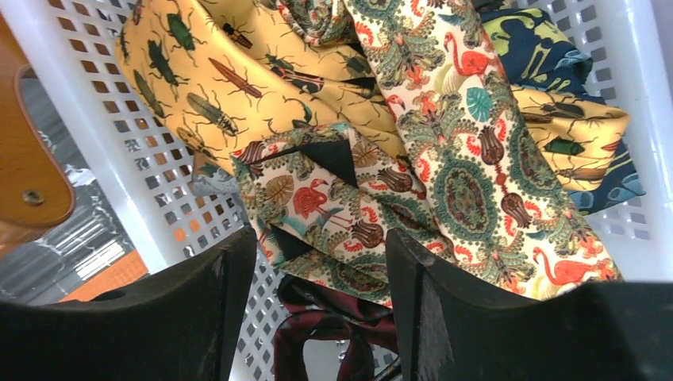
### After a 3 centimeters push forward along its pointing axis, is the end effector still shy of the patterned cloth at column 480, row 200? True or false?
false

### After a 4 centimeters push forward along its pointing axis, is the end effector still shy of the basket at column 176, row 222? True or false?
false

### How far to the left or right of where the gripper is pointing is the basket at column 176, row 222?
Close to 7.6 centimeters to the left.

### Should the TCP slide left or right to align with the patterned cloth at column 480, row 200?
Easy: right.

